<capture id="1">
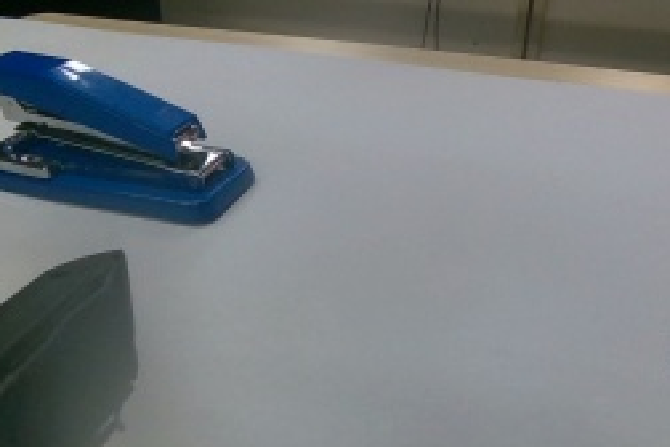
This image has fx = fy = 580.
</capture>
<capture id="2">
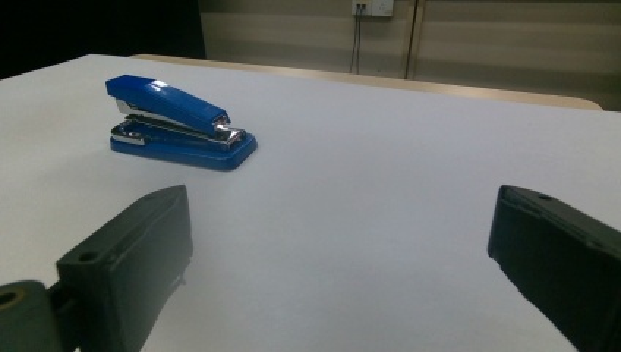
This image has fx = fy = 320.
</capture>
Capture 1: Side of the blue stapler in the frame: left.
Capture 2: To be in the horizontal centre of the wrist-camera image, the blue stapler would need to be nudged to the right.
